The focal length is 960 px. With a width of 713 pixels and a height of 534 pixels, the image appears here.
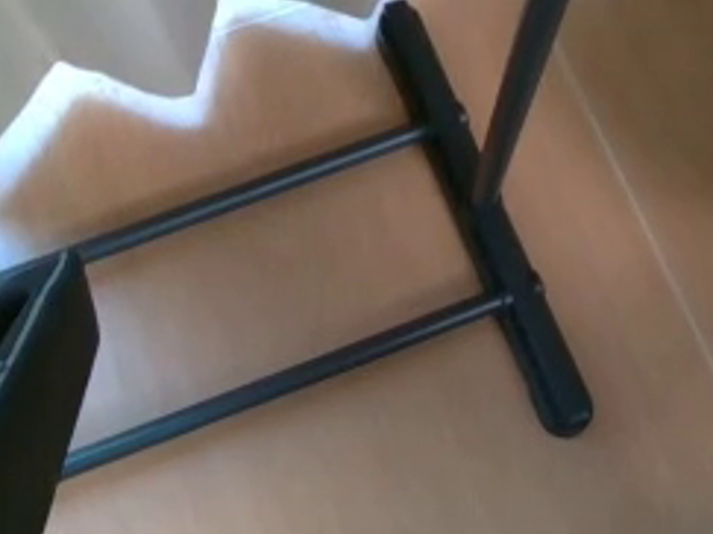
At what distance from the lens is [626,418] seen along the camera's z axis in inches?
31.49

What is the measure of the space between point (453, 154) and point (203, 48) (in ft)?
0.771

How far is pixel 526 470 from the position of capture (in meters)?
0.785

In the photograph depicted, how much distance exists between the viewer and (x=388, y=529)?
0.770 metres

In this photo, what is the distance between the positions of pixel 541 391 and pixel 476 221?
157mm

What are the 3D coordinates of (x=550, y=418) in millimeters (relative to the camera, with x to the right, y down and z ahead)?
(162, 126, 787)

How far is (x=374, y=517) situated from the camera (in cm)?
77.3

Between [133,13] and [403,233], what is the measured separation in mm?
291

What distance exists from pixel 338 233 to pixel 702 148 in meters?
0.346

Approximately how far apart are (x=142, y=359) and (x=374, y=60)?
1.148ft

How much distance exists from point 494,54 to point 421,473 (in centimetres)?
39.9

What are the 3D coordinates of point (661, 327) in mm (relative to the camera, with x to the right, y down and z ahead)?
(267, 53, 826)

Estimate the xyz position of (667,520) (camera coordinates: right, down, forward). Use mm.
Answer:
(257, 210, 772)

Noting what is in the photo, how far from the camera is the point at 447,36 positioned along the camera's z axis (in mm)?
918

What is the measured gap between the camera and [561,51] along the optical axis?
2.965 feet

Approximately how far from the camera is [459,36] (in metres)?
0.918

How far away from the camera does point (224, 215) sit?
858mm

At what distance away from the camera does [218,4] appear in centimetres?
92.6
